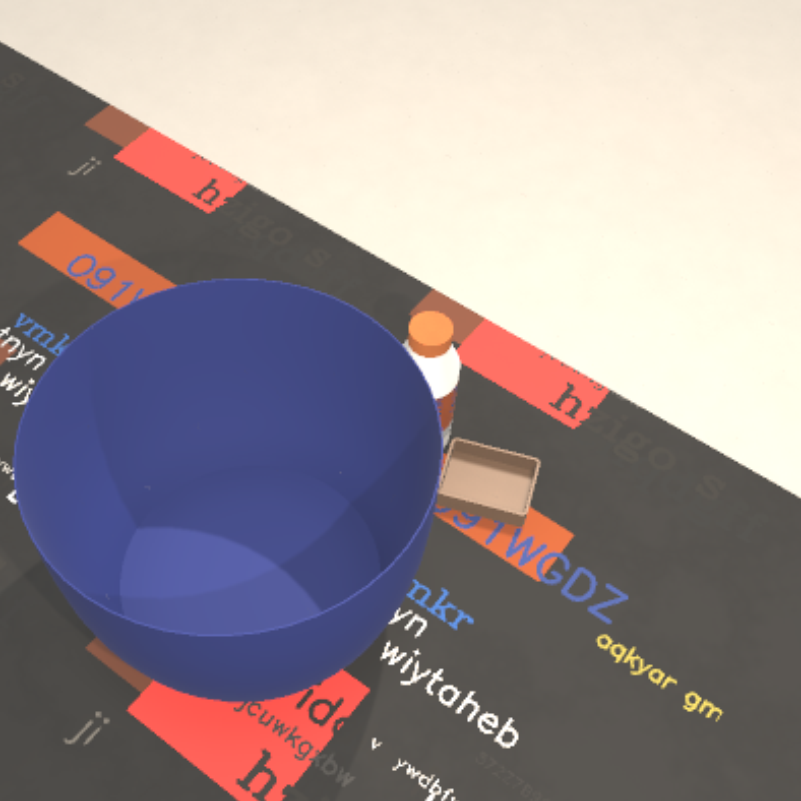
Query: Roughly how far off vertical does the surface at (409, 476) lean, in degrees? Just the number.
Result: 9
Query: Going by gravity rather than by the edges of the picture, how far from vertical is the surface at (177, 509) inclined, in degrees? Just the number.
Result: 90
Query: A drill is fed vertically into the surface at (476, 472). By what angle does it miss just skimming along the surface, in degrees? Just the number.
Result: 90
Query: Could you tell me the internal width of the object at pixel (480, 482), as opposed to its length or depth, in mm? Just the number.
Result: 47
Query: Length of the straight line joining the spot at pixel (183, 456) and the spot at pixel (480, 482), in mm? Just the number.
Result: 220
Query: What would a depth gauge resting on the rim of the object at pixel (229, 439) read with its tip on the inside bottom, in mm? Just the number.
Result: 170
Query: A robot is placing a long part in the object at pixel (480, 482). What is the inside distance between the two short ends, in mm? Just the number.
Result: 63
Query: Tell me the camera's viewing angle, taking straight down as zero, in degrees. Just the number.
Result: 36
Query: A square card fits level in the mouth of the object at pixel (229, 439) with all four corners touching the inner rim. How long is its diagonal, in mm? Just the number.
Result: 240
